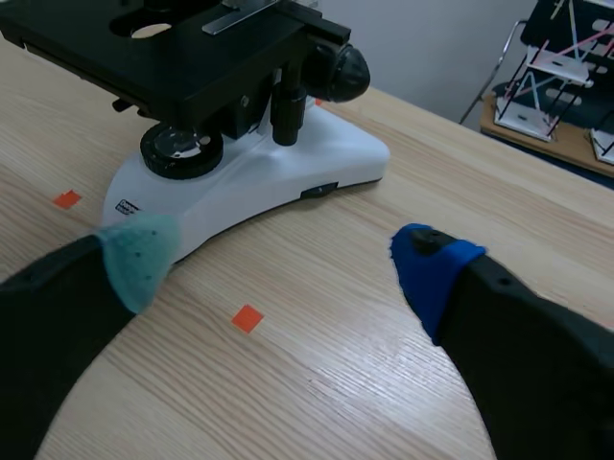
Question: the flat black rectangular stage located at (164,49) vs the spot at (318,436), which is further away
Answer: spot at (318,436)

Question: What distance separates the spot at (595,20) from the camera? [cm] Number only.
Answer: 90.2

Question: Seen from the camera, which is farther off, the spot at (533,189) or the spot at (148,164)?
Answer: spot at (533,189)

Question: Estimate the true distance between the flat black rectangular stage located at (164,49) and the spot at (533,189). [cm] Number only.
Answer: 43.7

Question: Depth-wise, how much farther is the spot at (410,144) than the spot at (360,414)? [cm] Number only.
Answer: 20.2

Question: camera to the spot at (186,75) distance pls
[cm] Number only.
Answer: 19.0

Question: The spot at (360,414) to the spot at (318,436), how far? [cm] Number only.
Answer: 3.5

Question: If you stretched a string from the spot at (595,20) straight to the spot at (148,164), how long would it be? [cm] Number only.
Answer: 111.5

